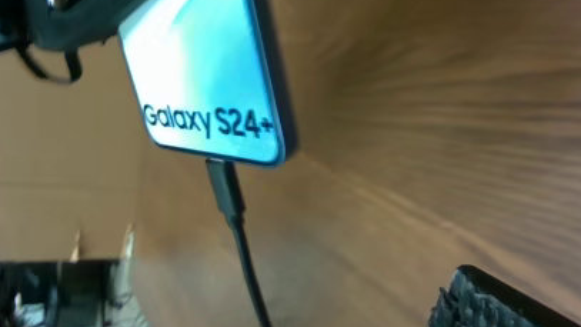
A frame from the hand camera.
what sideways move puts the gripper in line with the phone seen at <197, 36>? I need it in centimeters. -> 1.2 left
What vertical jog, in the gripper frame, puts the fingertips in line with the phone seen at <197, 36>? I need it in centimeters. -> 3.5 up
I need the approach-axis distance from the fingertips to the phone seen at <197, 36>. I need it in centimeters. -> 6.8
